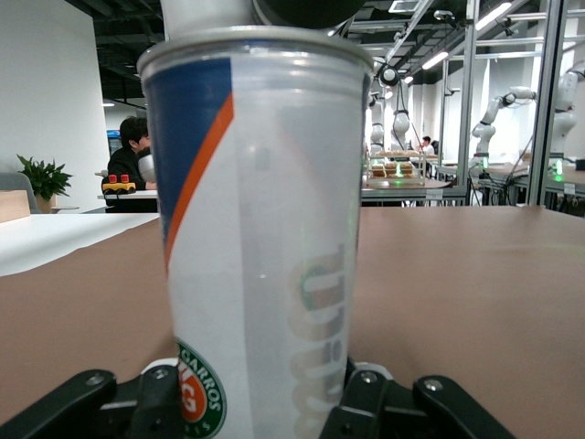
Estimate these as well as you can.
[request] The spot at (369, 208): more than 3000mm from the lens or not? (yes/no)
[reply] No.
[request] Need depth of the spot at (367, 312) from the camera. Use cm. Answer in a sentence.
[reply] Along the camera's viewing axis, the spot at (367, 312) is 41.9cm out.
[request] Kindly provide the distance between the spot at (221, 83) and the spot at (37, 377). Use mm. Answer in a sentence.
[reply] The spot at (221, 83) and the spot at (37, 377) sit about 352mm from each other.
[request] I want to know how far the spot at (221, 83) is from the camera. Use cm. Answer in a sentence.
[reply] From the lens, the spot at (221, 83) is about 8.1cm away.
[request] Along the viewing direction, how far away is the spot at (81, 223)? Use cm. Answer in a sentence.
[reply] The estimated depth of the spot at (81, 223) from the camera is 106.2cm.
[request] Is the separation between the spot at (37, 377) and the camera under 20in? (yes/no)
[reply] Yes.
